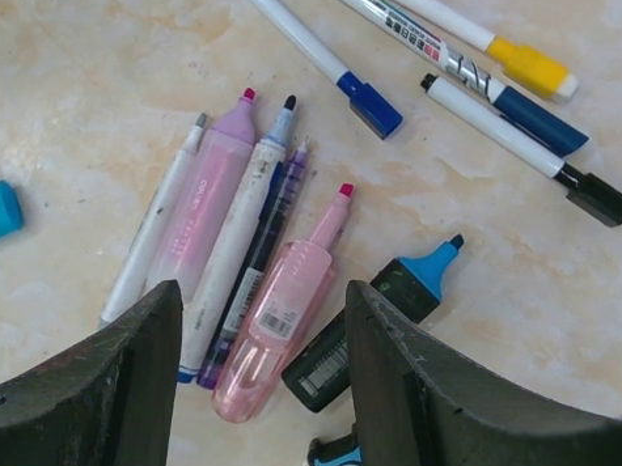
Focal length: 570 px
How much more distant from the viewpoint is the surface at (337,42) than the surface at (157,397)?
The difference in camera distance, the surface at (337,42) minus the surface at (157,397), is 15.5 centimetres.
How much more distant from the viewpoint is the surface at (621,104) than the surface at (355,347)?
The difference in camera distance, the surface at (621,104) minus the surface at (355,347), is 12.7 centimetres.
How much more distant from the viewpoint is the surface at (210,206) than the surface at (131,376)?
The difference in camera distance, the surface at (210,206) minus the surface at (131,376), is 16.4 centimetres.
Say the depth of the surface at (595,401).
The surface at (595,401) sits 25.3 centimetres from the camera.
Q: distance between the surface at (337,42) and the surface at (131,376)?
Straight-line distance, the surface at (337,42) to the surface at (131,376): 21.5 centimetres.
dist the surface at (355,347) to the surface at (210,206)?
The segment joining the surface at (355,347) and the surface at (210,206) has a length of 13.9 centimetres.
